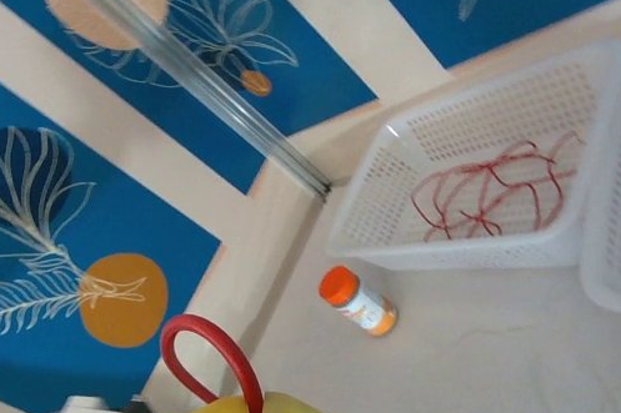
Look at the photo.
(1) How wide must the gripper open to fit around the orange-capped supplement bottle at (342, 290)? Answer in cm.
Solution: About 4.6 cm across.
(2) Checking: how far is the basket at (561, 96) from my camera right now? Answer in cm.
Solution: 58.3 cm, roughly.
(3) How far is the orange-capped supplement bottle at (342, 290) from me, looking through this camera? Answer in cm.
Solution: Its depth is about 62.3 cm.
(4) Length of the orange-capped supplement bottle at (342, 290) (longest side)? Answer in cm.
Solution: Estimated 11.8 cm.
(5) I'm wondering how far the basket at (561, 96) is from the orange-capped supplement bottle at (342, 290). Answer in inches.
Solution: Somewhere around 13.8 in.
